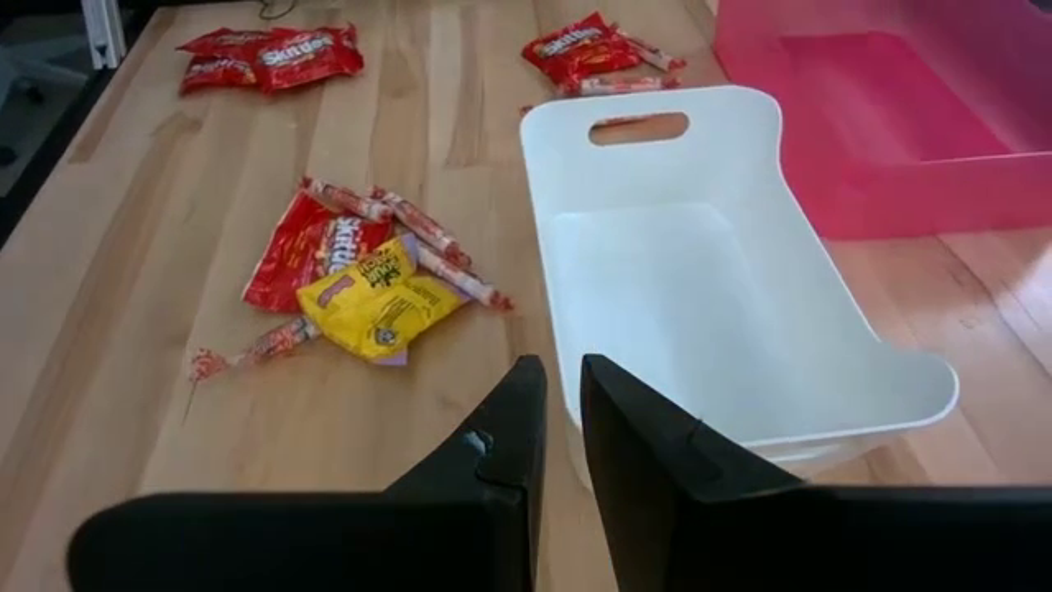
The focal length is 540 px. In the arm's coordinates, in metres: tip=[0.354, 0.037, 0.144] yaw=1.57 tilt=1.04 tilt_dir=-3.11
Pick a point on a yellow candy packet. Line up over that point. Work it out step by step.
Yellow candy packet: pixel (370, 305)
Spot straight below the gripper: (568, 560)
Gap right in the image ≈ -0.097 m
Gap up in the image ≈ 0.116 m
Image right, in the arm's axes = (cos(yaw), sin(yaw)) = (cos(1.57), sin(1.57)) = (0.001, 1.000)
Image up, in the arm's axes = (-sin(yaw), cos(yaw)) = (-1.000, 0.001)
Move = gap right × image right + gap up × image up = -0.097 × (0.001, 1.000) + 0.116 × (-1.000, 0.001) = (-0.116, -0.097) m
Goal = tip + move = (0.354, 0.037) + (-0.116, -0.097) = (0.238, -0.060) m
Distance to move = √((-0.116)² + (-0.097)²) = 0.151 m
Lined up before the move (within 0.02 m)? 0.151 ≥ 0.02, so no
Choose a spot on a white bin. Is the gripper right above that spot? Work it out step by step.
White bin: pixel (699, 293)
Spot straight below the gripper: (568, 560)
Gap right in the image ≈ 0.081 m
Gap up in the image ≈ 0.136 m
Image right, in the arm's axes = (cos(yaw), sin(yaw)) = (cos(1.57), sin(1.57)) = (0.001, 1.000)
Image up, in the arm's axes = (-sin(yaw), cos(yaw)) = (-1.000, 0.001)
Move = gap right × image right + gap up × image up = 0.081 × (0.001, 1.000) + 0.136 × (-1.000, 0.001) = (-0.136, 0.081) m
Goal = tip + move = (0.354, 0.037) + (-0.136, 0.081) = (0.218, 0.118) m
Distance to move = √((-0.136)² + 0.081²) = 0.158 m
Lined up (within 0.02 m)? 0.158 ≥ 0.02, so no
